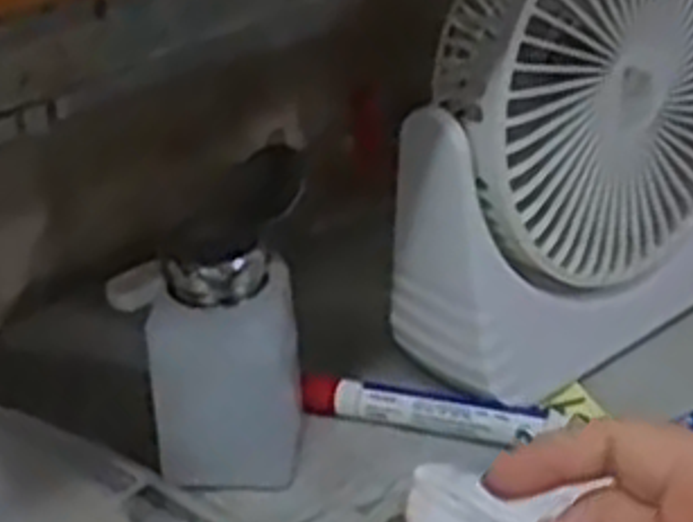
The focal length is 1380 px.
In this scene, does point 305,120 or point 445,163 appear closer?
point 445,163

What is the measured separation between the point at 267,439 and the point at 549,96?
0.176 m

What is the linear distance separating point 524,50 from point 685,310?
186 mm

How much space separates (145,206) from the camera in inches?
30.96

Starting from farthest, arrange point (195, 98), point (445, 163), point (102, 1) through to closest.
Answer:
point (195, 98) > point (445, 163) > point (102, 1)

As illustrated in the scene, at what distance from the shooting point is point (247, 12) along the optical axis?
38.3cm

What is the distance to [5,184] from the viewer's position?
0.715 metres

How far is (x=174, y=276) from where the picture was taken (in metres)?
0.522

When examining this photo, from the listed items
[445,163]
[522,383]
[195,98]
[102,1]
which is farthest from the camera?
[195,98]

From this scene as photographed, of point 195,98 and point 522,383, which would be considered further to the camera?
point 195,98

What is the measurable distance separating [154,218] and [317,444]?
9.79 inches

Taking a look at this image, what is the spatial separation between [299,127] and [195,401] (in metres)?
0.323

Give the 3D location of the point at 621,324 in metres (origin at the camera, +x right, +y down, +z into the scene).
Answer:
(0.122, 0.028, 0.614)

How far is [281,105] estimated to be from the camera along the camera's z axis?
0.820 m

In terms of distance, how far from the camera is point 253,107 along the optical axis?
818 mm

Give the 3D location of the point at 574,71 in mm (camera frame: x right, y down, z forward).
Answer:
(90, -75, 544)

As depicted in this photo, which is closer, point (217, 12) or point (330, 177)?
point (217, 12)

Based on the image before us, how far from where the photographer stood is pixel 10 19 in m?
0.330

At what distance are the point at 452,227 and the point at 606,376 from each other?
117mm

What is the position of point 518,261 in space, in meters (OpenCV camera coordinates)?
(0.070, 0.000, 0.563)

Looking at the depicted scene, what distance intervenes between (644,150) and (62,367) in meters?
0.285

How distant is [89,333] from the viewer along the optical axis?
0.665 metres

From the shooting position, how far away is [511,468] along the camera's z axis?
0.411m
